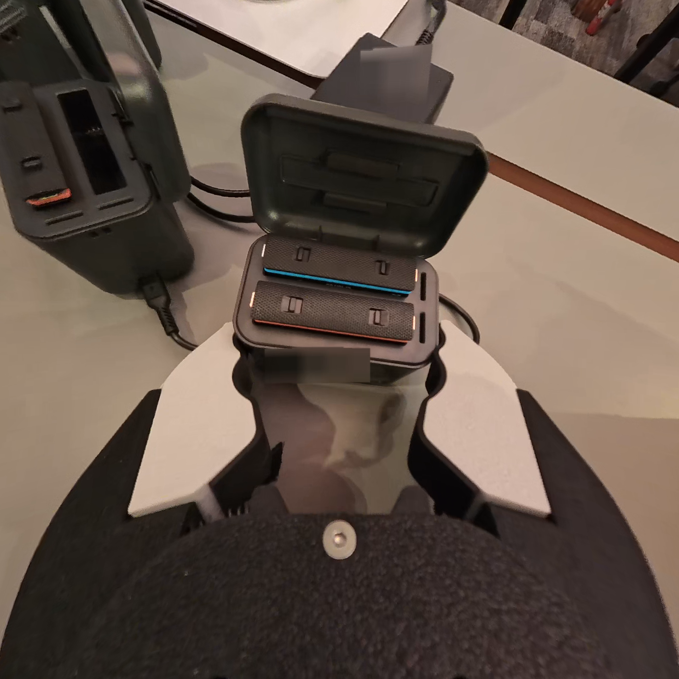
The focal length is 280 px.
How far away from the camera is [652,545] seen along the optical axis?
142 millimetres

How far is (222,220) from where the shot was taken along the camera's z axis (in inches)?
6.58

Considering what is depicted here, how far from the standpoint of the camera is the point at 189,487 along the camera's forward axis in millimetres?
61

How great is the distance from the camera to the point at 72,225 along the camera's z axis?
3.93 inches

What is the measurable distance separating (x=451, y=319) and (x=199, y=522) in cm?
15.2

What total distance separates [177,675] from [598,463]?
198 millimetres

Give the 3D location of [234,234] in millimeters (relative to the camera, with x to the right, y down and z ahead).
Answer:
(-61, -61, 166)

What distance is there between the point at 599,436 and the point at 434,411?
0.472 feet

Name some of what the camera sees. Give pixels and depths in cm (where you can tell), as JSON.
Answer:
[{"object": "charger", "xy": [336, 352]}, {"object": "brown edge strip", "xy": [587, 205], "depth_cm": 20.8}]

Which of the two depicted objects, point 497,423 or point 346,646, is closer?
point 346,646

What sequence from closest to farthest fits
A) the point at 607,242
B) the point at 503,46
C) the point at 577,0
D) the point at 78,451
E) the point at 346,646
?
the point at 346,646 < the point at 78,451 < the point at 607,242 < the point at 503,46 < the point at 577,0

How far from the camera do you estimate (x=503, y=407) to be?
0.08 meters

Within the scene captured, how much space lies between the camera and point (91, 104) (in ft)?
0.39

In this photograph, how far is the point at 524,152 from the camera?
21.6 centimetres

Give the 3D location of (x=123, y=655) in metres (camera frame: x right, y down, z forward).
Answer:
(-0.029, 0.042, 0.038)

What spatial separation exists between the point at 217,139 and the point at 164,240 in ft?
0.35

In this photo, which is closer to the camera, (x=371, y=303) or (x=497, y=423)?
(x=497, y=423)

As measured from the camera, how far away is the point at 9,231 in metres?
0.15
